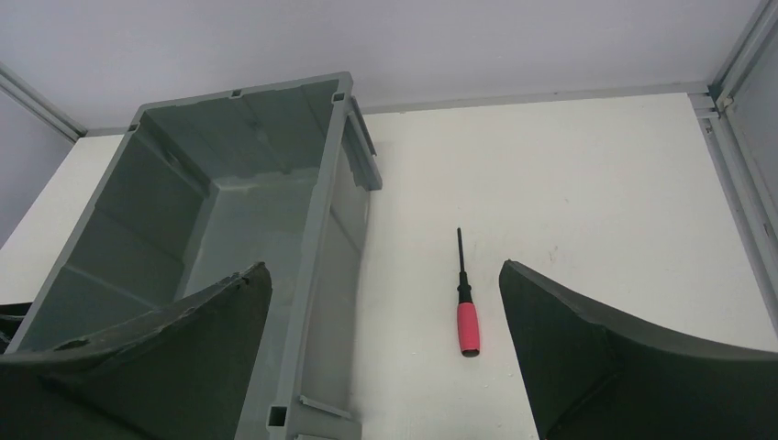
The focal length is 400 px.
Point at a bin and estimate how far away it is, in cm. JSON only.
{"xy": [241, 178], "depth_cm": 61.6}
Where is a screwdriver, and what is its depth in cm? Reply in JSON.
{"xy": [465, 309], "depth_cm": 43.2}
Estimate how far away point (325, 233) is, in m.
0.353
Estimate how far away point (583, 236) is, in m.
0.463
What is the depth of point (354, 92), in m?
0.649
